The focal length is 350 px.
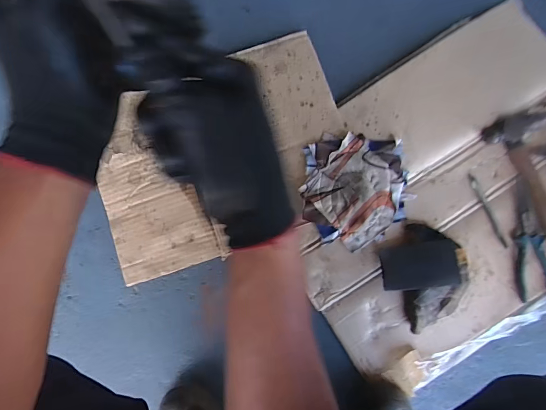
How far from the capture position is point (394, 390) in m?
0.54

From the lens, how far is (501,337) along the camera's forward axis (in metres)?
0.55

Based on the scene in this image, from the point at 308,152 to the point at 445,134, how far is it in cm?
23.2

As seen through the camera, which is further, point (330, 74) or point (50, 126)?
point (330, 74)

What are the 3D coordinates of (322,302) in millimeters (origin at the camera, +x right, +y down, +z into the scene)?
(83, 164, 573)

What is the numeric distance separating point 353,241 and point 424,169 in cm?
17.1

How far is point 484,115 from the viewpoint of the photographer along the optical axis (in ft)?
1.86

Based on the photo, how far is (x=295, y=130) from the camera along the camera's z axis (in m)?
0.59

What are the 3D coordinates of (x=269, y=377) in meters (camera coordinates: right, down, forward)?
(-0.002, 0.134, 0.266)

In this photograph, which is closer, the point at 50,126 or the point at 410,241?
the point at 50,126

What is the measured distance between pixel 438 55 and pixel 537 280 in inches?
16.18

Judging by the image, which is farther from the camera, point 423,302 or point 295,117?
point 295,117

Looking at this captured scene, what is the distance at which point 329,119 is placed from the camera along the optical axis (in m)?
0.58

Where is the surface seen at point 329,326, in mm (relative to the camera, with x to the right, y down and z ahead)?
(95, 202, 568)

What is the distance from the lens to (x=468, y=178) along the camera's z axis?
0.57 metres

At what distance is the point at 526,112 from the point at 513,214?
17.3cm

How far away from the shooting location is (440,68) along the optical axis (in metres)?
0.58

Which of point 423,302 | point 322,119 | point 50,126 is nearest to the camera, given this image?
point 50,126

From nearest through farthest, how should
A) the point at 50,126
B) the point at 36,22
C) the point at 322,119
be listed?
the point at 36,22, the point at 50,126, the point at 322,119

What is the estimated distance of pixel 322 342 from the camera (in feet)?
1.83

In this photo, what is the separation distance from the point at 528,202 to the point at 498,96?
7.17 inches

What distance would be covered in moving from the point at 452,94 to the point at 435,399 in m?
0.51

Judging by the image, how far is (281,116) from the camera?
0.59 metres
